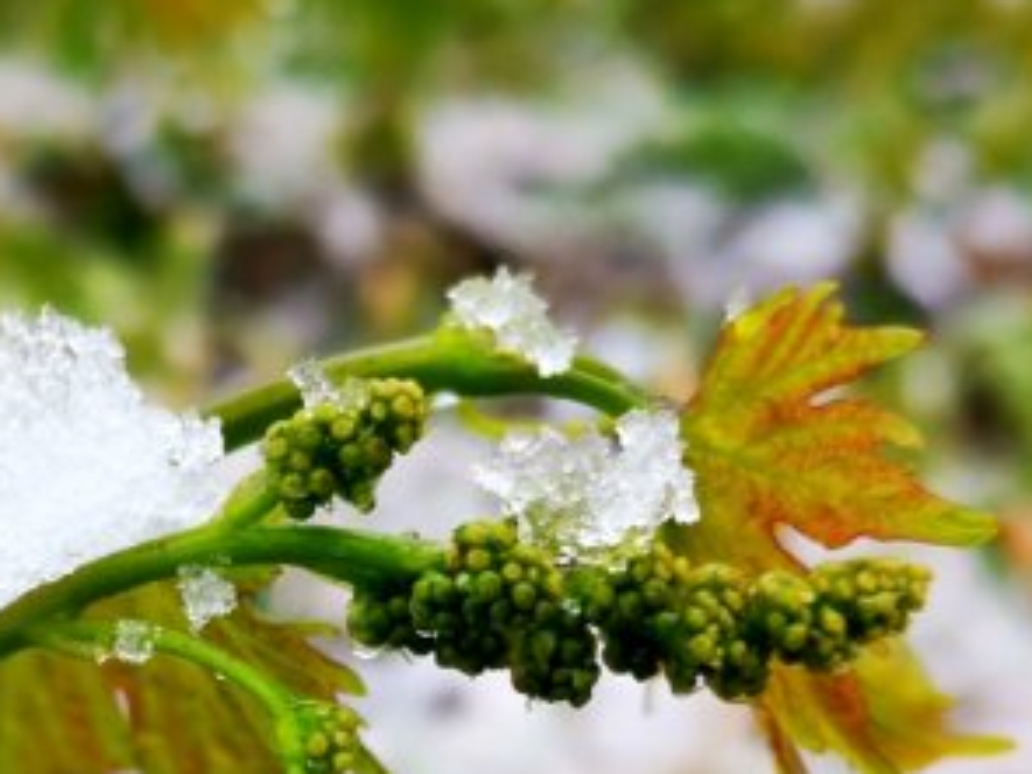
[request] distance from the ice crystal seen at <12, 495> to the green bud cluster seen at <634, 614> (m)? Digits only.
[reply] 0.045
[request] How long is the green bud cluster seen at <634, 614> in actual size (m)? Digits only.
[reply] 0.033
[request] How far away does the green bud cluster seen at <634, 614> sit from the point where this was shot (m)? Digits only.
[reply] 0.176
